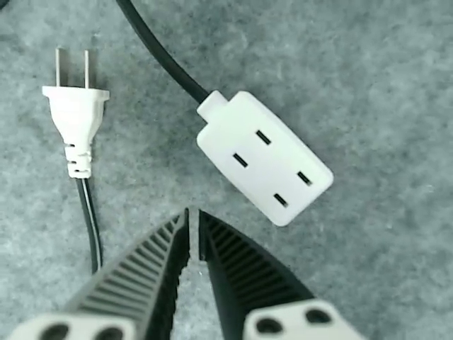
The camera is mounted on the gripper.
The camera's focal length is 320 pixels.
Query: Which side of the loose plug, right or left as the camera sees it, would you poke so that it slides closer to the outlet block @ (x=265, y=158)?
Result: left
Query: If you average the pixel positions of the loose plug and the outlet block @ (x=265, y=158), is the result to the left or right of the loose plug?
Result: right
